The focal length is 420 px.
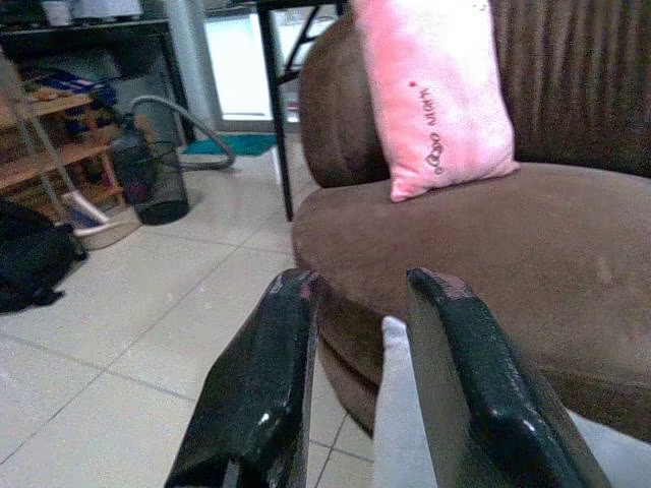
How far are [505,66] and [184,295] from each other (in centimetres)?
94.0

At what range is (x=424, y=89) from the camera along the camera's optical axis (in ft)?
2.002

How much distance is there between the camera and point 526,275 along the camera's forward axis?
47.1cm

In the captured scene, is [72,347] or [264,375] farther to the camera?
[72,347]

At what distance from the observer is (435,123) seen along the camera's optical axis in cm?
60.9

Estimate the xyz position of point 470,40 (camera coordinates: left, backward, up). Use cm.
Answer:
(-21.7, -63.4, 31.7)

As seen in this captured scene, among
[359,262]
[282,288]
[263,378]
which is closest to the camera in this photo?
[263,378]

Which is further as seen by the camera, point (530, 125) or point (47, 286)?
point (47, 286)

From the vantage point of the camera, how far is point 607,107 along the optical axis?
70.6 cm

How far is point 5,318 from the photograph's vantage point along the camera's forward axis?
1108 millimetres

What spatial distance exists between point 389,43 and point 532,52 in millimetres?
303

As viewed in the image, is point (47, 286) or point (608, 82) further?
point (47, 286)

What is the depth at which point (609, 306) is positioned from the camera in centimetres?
42.8

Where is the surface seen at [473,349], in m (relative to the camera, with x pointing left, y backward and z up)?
(-0.023, -0.065, -0.016)

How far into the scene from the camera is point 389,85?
626 millimetres

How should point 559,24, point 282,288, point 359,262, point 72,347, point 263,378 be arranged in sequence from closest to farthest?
point 263,378, point 282,288, point 359,262, point 559,24, point 72,347

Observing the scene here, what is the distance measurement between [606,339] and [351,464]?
0.462 metres

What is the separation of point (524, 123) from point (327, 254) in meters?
0.475

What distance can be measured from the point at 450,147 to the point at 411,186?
8.1cm

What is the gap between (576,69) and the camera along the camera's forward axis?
2.349ft

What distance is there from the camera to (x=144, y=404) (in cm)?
83.2

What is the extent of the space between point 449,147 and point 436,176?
4.5 cm

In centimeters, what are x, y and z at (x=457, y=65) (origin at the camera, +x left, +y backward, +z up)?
(-19.2, -61.9, 27.1)
